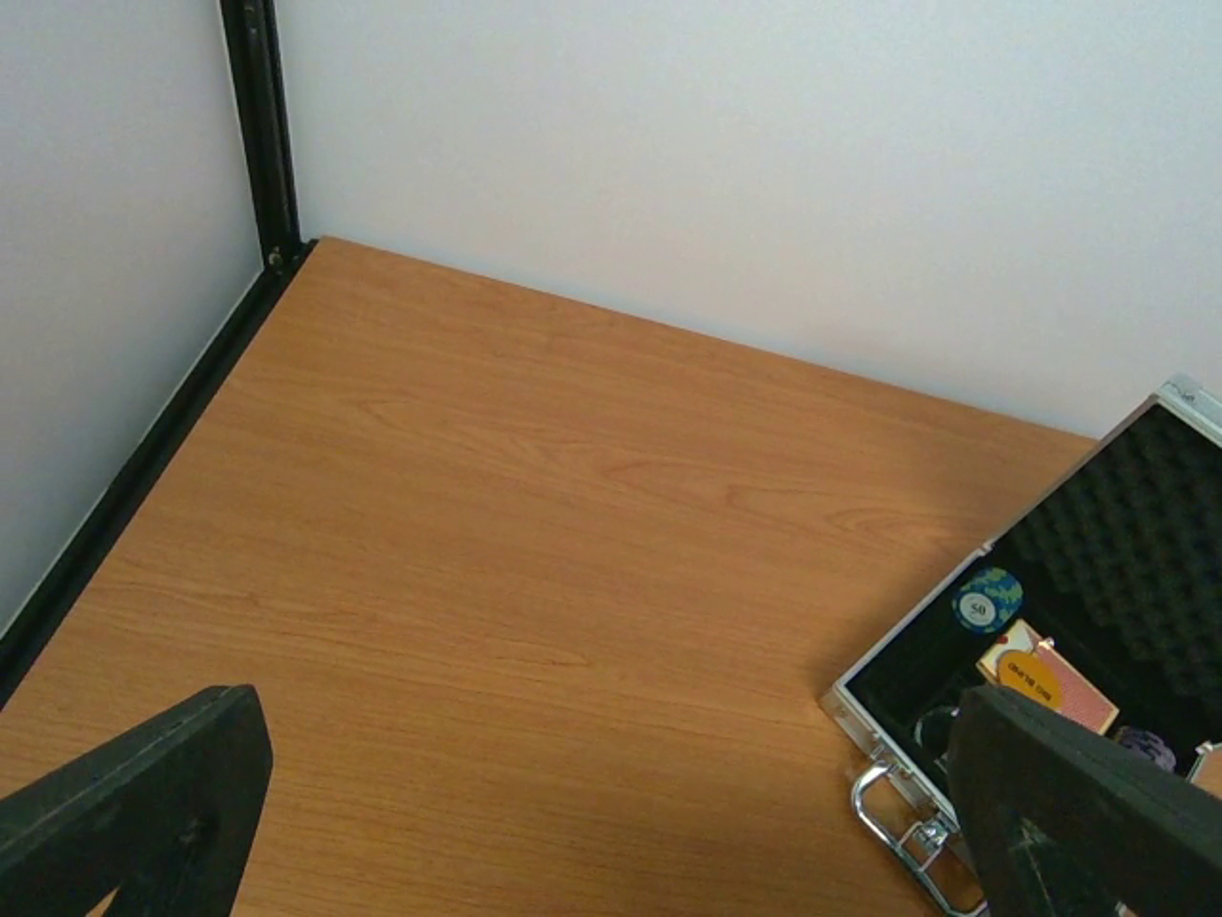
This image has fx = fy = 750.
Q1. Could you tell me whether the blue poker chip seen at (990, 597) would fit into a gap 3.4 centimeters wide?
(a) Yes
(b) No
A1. (b)

